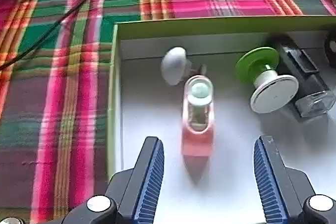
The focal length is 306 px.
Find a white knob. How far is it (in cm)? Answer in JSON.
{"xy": [175, 65], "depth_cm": 20.0}
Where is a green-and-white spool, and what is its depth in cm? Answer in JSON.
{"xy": [265, 77], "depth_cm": 19.0}
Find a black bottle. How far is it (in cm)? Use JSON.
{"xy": [303, 77], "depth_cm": 20.2}
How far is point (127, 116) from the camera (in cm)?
19.3
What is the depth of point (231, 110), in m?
0.203
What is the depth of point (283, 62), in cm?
21.5
